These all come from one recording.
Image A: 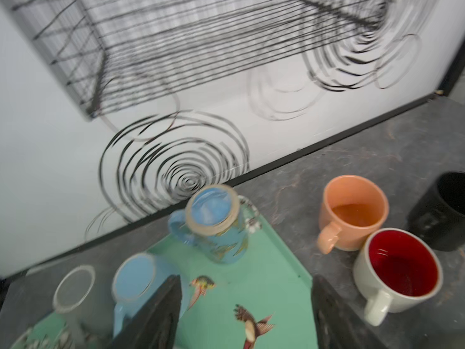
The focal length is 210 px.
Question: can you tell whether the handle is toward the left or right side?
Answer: right

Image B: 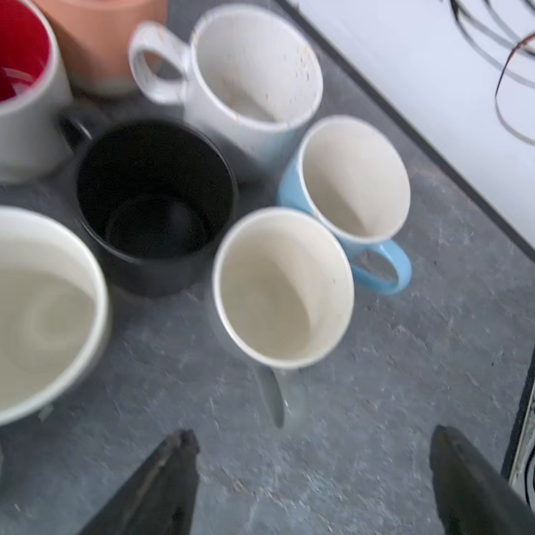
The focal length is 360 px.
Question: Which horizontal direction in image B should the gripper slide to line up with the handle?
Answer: left

